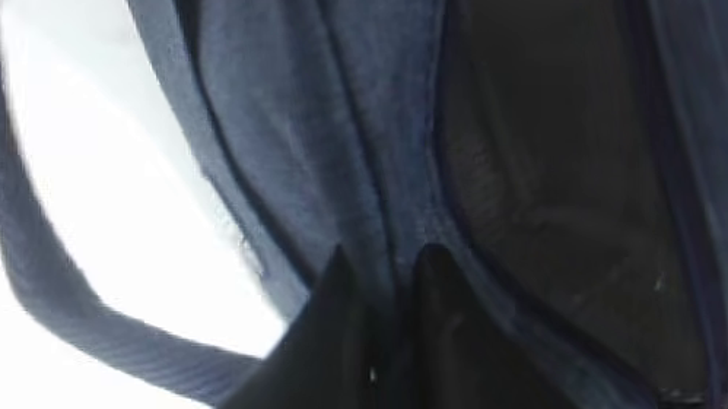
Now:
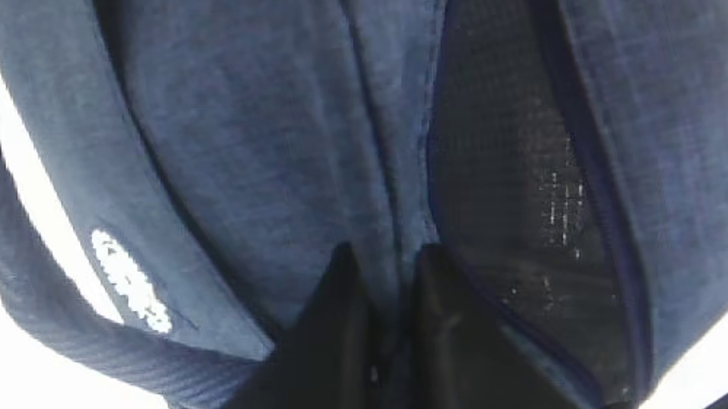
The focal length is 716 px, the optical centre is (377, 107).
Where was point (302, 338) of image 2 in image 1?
on the gripper
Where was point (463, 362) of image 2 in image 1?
on the gripper
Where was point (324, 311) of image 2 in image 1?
on the gripper
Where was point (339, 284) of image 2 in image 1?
on the gripper
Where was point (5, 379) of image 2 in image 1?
out of view
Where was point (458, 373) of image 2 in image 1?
on the gripper
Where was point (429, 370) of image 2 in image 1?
on the gripper
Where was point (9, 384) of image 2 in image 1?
out of view
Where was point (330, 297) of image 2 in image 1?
on the gripper
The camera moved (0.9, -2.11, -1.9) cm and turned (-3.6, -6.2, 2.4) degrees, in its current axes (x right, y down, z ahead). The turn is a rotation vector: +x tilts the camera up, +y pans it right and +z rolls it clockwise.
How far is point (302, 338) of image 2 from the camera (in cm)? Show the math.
Match in image 1: it moves with the camera, so can't triangulate
Estimated depth ≈ 8.7 cm
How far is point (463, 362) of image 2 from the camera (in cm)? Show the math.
Match in image 1: it moves with the camera, so can't triangulate
Estimated depth ≈ 8.2 cm
